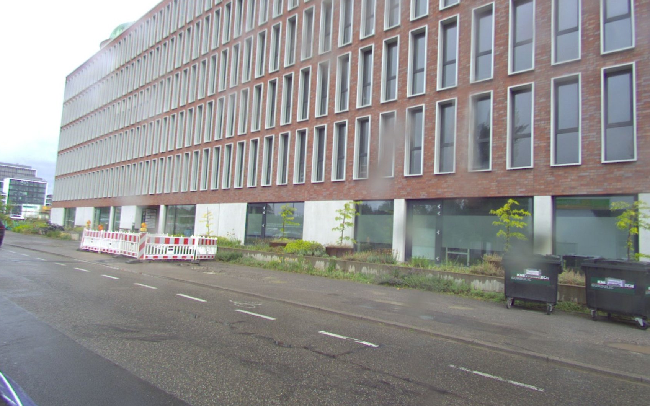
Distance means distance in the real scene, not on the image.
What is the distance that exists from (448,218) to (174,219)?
21753 mm

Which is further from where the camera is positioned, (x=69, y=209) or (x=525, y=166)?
(x=69, y=209)

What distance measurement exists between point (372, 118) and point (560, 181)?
316 inches

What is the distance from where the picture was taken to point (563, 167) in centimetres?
1259

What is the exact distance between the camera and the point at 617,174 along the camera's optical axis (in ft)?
38.4

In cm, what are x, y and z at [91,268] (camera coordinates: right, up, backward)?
(-717, -196, -1154)

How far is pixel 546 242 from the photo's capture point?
12.7 meters

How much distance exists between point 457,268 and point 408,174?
17.4ft

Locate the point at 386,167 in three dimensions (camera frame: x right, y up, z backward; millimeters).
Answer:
(2805, 1557, -17468)

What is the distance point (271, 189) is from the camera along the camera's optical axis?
21838mm

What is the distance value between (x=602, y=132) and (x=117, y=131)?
39.8m

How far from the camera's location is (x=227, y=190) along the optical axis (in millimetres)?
24618

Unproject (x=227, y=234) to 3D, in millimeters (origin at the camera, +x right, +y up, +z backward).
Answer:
(-6249, -1958, -24249)

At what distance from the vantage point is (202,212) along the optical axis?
2641cm

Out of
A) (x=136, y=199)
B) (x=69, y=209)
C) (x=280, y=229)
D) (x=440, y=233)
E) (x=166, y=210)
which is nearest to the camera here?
(x=440, y=233)

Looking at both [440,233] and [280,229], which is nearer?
[440,233]

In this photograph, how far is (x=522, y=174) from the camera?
1334 cm

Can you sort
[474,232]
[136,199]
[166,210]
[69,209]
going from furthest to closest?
[69,209] → [136,199] → [166,210] → [474,232]

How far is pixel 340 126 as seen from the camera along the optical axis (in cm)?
1941

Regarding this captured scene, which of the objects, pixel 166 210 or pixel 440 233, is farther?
pixel 166 210

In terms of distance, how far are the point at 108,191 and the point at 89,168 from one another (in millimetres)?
6941

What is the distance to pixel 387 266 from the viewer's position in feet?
43.0

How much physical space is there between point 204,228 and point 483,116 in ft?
60.7
